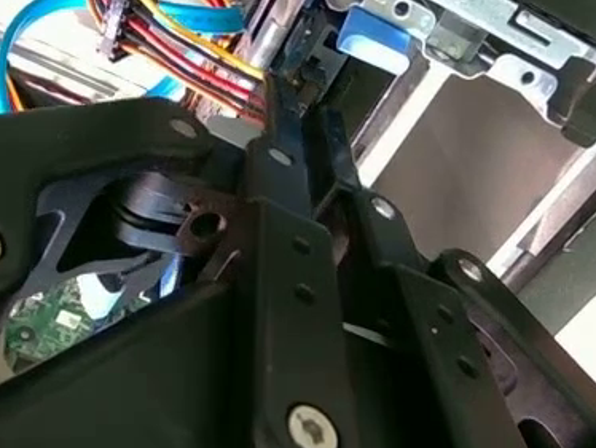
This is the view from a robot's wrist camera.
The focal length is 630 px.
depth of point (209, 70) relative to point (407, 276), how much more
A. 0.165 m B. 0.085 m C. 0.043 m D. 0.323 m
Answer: C.
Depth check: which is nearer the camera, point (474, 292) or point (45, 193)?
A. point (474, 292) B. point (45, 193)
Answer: B.
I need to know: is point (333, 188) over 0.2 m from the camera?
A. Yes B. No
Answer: B.
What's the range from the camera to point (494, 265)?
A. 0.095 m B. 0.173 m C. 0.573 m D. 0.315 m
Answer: B.
